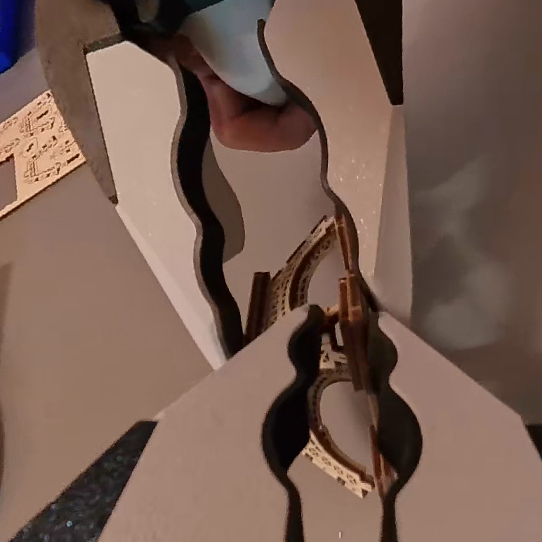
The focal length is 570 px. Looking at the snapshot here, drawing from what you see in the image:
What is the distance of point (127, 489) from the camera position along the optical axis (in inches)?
3.23

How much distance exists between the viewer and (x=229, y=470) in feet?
0.275

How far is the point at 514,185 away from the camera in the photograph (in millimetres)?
253

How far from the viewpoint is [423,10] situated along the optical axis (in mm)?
329

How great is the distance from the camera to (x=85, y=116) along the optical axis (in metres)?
0.177

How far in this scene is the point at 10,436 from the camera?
0.338 metres

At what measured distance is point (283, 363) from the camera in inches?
4.34
